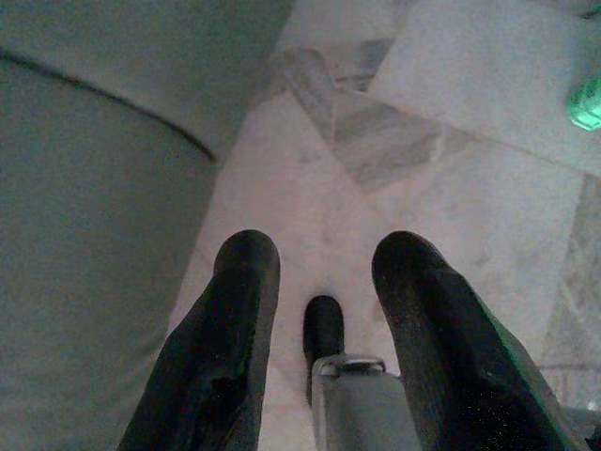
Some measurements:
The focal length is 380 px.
point 500,286 camera range (mm):
694
Euclidean the marble floor located at 442,208–point 542,147 (mm):
228
the marble floor located at 442,208 distance from viewpoint (mm):
702
3D distance between point 581,158 and point 460,215 (mm):
263
d(point 500,286, point 315,268) (mm):
340
camera range to point 511,23 (mm):
737
